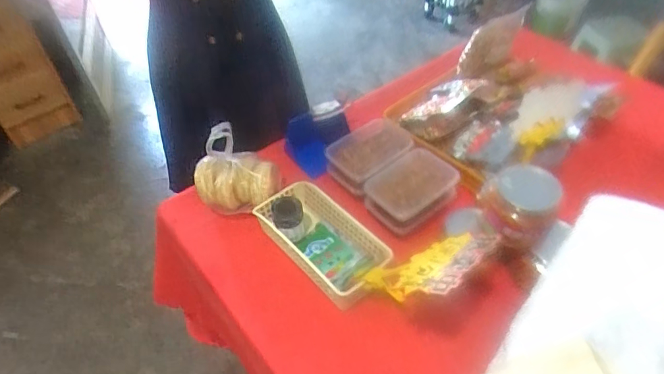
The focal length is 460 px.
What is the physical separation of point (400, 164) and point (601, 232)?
0.452 meters

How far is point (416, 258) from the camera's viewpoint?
24.97 inches

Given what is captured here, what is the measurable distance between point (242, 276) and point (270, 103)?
360 mm

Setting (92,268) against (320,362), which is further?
(92,268)

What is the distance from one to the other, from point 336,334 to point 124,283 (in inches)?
51.99

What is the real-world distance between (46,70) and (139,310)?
57.64 inches

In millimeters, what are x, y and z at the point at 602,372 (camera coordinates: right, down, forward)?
(265, 181, 449)

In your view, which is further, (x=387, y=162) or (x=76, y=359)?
(x=76, y=359)

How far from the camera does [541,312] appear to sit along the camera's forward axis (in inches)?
19.46

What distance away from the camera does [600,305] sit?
46.7 cm

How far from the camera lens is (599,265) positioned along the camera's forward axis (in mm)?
492

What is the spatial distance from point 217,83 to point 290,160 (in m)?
0.276

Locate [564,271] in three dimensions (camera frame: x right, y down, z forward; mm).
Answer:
(263, 96, 519)

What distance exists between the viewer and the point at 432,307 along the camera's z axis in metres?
0.772

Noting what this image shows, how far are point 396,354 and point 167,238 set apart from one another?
1.923 ft

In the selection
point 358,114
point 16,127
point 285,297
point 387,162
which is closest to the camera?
point 285,297

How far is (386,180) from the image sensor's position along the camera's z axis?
90.5 centimetres

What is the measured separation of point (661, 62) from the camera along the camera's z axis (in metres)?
1.842

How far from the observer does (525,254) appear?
0.784 meters

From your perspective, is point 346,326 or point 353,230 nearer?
point 346,326

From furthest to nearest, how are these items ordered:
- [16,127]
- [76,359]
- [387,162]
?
[16,127] > [76,359] > [387,162]

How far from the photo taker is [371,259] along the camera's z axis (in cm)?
79.4

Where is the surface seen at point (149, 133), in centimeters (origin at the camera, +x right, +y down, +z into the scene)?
(-96.8, -28.5, 244.0)
